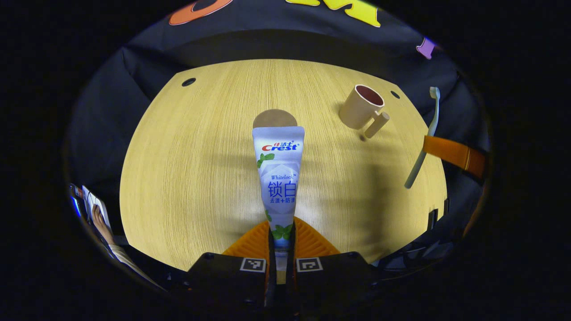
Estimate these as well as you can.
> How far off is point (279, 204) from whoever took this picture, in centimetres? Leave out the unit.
10.4
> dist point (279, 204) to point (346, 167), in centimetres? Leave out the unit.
20.0
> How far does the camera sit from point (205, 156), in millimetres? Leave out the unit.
241
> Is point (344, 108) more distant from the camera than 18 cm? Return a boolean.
true
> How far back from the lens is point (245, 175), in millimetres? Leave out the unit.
236
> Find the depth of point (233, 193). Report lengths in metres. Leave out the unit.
0.222
